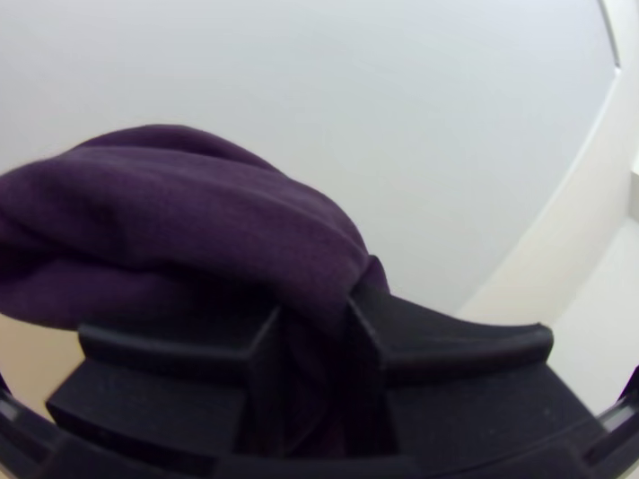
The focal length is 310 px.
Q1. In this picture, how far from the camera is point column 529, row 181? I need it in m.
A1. 0.57 metres

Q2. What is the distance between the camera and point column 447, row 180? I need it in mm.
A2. 483 millimetres

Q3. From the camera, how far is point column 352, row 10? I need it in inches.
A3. 12 inches

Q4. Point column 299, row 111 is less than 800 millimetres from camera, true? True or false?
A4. true

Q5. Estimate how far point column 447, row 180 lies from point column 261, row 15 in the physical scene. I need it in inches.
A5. 15 inches

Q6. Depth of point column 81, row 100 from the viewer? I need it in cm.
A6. 25 centimetres

